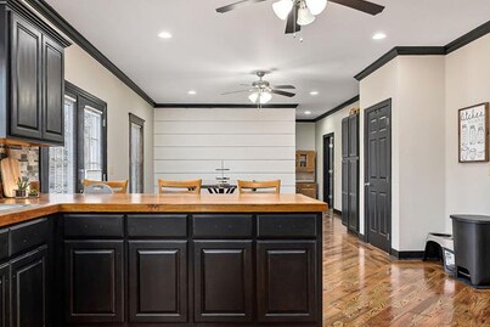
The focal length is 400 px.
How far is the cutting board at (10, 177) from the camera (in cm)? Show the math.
Opposite edges: (9, 156), (10, 197)
True span ≈ 32.5 cm
Span in the image = √((10 − 9)² + (197 − 156)²) = 41 px
Distance = focal length × true span / span in the image = 400 × 32.5 / 41 = 317.1 cm
